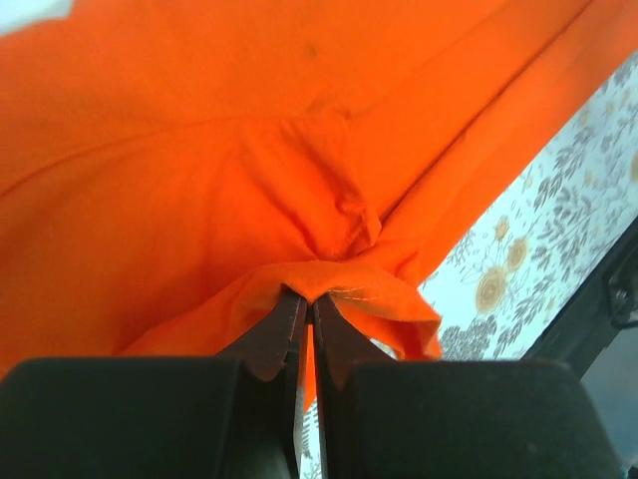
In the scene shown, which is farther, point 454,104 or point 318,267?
point 454,104

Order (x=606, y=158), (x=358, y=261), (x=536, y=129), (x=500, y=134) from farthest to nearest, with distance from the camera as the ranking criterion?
(x=606, y=158)
(x=536, y=129)
(x=500, y=134)
(x=358, y=261)

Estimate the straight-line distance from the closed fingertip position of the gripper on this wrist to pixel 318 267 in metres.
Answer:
0.010

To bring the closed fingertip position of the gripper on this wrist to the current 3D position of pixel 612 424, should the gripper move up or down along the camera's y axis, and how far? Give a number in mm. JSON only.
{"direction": "down", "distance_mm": 253}

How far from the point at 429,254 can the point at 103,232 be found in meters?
0.200

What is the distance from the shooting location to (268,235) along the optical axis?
208mm

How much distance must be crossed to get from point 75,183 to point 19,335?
0.067 metres

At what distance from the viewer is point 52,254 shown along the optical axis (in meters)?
0.159

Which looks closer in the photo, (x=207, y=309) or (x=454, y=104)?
(x=207, y=309)

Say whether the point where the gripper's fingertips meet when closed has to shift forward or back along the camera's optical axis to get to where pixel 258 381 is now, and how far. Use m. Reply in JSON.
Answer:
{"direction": "back", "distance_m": 0.108}

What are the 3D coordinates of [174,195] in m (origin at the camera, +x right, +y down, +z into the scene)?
(-0.063, -0.022, 0.179)

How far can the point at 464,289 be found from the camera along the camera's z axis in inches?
12.49

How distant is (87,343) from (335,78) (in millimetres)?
179

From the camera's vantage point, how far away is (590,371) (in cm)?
49.1

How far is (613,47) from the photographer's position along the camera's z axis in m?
0.337

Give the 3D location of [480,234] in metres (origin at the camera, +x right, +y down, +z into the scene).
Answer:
(0.136, -0.007, 0.313)

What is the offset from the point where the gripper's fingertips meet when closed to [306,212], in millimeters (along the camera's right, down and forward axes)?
(-1, -35, 64)

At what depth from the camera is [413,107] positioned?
0.798 ft

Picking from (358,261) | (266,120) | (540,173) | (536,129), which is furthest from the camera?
(540,173)

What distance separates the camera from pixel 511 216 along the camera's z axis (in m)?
0.329

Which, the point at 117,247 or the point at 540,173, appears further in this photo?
the point at 540,173

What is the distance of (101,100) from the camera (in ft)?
0.507

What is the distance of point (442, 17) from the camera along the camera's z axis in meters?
0.236

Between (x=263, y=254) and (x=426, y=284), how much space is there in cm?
14.2

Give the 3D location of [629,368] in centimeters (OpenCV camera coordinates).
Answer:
(46.0, 18.1, 55.9)

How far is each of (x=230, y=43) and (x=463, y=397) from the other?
0.186 m
